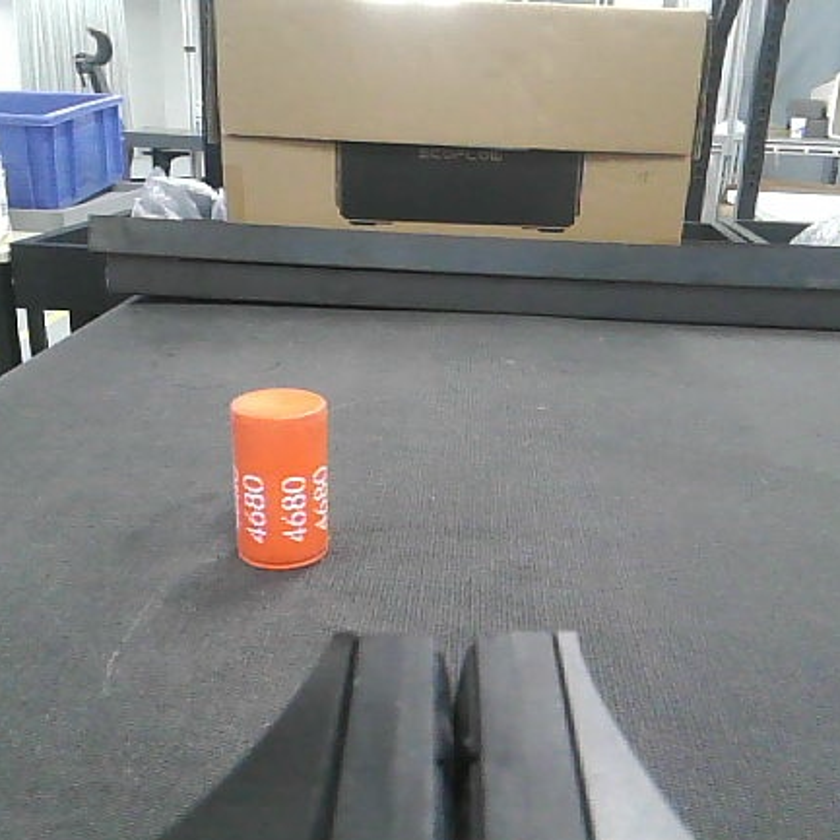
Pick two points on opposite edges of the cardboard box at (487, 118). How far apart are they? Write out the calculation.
Actual size ≈ 46.5 cm
Edge pixels: (221, 107), (696, 128)
Size in pixels = sqrt((696 - 221)^2 + (128 - 107)^2) = 475 px
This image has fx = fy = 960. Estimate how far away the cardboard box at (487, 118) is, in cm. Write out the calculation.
Depth = focal length * actual size / size in pixels = 960 * 46.5 / 475 = 94.0 cm
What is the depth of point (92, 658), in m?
0.388
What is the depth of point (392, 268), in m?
0.950
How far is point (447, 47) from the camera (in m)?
0.900
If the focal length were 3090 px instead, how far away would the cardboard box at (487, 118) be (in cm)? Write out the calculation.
Depth = focal length * actual size / size in pixels = 3090 * 46.5 / 475 = 302.5 cm
